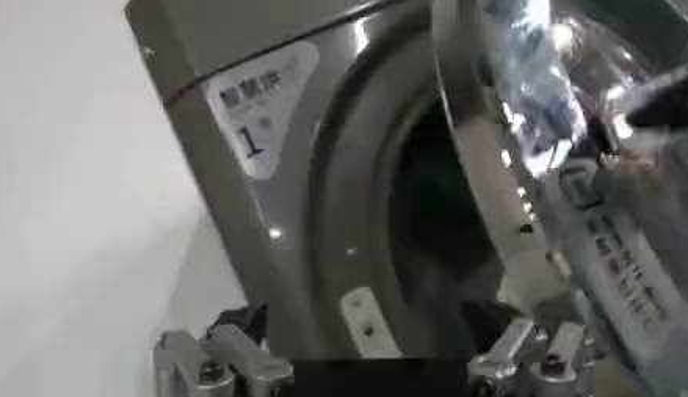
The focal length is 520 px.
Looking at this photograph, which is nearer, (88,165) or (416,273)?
(416,273)

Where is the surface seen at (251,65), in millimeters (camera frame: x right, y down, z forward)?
(-97, -140, 543)

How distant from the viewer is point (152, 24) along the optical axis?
1.825 feet

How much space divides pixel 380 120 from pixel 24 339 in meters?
0.991

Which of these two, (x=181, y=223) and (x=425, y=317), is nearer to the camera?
(x=425, y=317)

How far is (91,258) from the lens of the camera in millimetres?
1171

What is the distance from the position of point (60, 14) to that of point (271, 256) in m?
1.180

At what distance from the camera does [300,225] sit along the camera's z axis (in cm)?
51.0

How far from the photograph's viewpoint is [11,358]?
42.95 inches

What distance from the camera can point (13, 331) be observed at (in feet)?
3.626

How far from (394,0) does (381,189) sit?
0.718 feet

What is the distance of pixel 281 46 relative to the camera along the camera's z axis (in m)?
0.552

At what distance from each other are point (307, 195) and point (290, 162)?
0.038 meters

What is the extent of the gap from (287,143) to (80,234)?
2.832 ft

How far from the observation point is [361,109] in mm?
546

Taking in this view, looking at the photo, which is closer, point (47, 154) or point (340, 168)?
point (340, 168)

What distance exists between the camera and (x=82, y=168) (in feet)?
4.009

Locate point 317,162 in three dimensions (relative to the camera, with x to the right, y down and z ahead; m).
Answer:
(-0.027, -0.037, 0.526)

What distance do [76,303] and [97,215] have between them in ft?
0.660

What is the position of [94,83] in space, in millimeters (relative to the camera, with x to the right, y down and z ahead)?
(-621, -286, 1284)

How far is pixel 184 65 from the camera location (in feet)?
1.779
